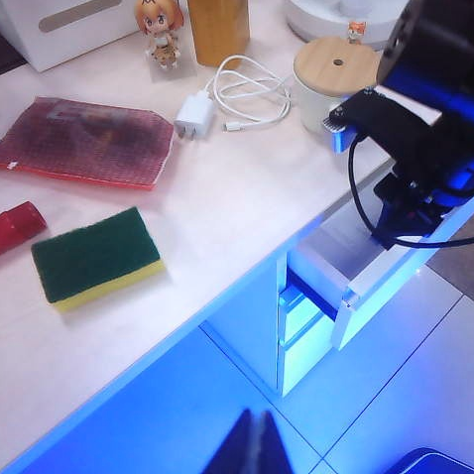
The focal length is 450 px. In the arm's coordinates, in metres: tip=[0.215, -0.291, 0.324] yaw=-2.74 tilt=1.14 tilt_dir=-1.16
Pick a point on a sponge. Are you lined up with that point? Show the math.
Sponge: at (86, 263)
Going straight down, the gripper lands: below the picture
Error right in the picture ≈ -0.195 m
Error up in the picture ≈ 0.200 m
Picture right, in the arm's axes = (cos(yaw), sin(yaw)) = (cos(-2.74), sin(-2.74)) = (-0.920, -0.391)
Picture up, in the arm's axes = (-sin(yaw), cos(yaw)) = (0.391, -0.920)
Move = error right × picture right + error up × picture up = -0.195 × (-0.920, -0.391) + 0.200 × (0.391, -0.920) = (0.258, -0.108) m
New position = tip + move = (0.215, -0.291) + (0.258, -0.108) = (0.473, -0.399) m
Length of the move = √(0.258² + (-0.108)²) = 0.280 m
Lined up (within 0.02 m)? 0.280 ≥ 0.02, so no
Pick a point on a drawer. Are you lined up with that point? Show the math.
Drawer: at (350, 293)
Going straight down, the gripper lands: below the picture
Error right in the picture ≈ 0.057 m
Error up in the picture ≈ 0.218 m
Picture right, in the arm's axes = (cos(yaw), sin(yaw)) = (cos(-2.74), sin(-2.74)) = (-0.920, -0.391)
Picture up, in the arm's axes = (-sin(yaw), cos(yaw)) = (0.391, -0.920)
Move = error right × picture right + error up × picture up = 0.057 × (-0.920, -0.391) + 0.218 × (0.391, -0.920) = (0.033, -0.223) m
New position = tip + move = (0.215, -0.291) + (0.033, -0.223) = (0.248, -0.514) m
Length of the move = √(0.033² + (-0.223)²) = 0.225 m
Lined up (within 0.02 m)? 0.225 ≥ 0.02, so no
